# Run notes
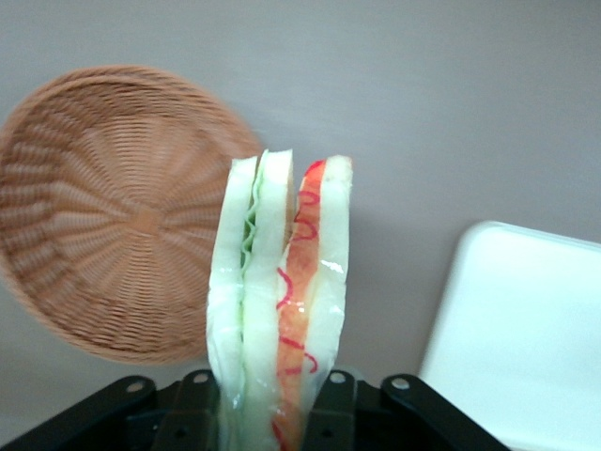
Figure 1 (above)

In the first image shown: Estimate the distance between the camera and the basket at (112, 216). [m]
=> about 0.388 m
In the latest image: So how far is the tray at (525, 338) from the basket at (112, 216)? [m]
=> about 0.487 m
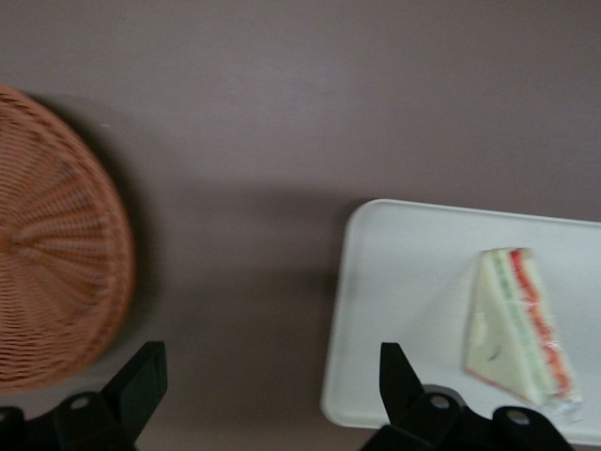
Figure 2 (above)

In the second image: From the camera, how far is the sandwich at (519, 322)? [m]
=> about 0.338 m
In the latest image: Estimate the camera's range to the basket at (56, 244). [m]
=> about 0.353 m
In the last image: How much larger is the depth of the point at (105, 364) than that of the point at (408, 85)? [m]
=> about 0.058 m
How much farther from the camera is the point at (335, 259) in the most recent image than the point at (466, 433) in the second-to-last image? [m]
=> 0.292 m
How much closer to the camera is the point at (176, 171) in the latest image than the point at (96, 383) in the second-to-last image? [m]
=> 0.090 m
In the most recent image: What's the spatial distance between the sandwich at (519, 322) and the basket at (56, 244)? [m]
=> about 0.449 m
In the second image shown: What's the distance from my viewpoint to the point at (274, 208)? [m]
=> about 0.367 m
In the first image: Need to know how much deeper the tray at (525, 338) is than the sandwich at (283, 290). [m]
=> about 0.304 m
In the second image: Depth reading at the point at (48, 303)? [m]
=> about 0.369 m
